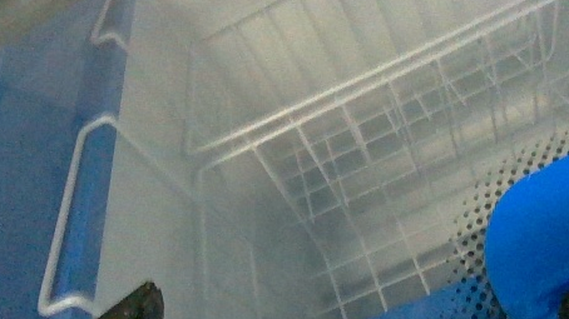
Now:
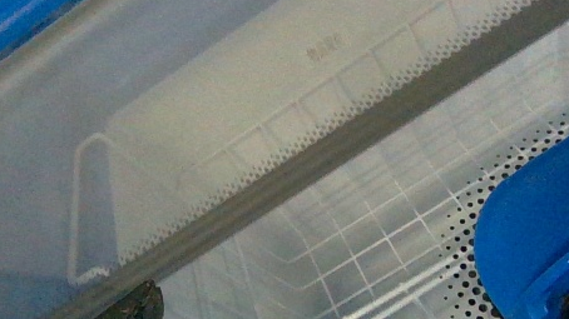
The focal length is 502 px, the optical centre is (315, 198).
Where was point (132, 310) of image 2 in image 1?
on the gripper
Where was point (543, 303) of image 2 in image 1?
moved
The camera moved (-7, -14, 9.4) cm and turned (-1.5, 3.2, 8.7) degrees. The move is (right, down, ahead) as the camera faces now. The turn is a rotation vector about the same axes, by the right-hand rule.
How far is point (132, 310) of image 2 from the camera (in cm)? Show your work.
In image 1: it moves with the camera, so can't triangulate
Depth ~ 8.7 cm
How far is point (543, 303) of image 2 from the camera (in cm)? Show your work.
In image 1: it moved, so can't triangulate
Depth ~ 9.8 cm
